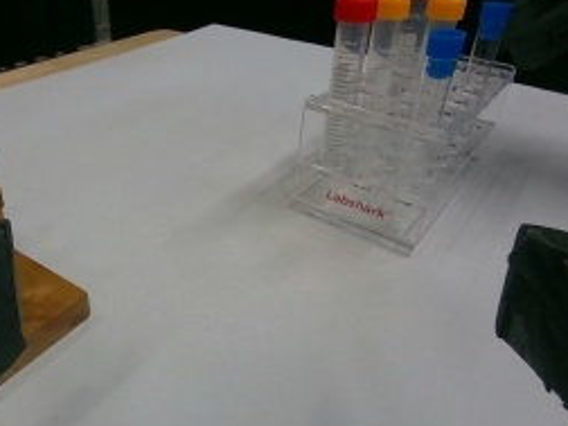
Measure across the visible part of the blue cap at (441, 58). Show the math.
Actual size ≈ 2.3 cm
Edges: (437, 78), (449, 28)
Size in the image = √((449 - 437)² + (78 - 28)²) = 51 px
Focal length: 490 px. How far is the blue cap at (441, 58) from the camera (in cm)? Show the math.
Distance from the camera = focal length × actual size / size in the image = 490 × 2.3 / 51 = 22.1 cm
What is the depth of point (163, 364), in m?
0.211
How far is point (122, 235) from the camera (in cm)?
28.6
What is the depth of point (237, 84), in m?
0.504
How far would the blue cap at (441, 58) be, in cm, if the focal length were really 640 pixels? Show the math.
Distance from the camera = focal length × actual size / size in the image = 640 × 2.3 / 51 = 28.9 cm
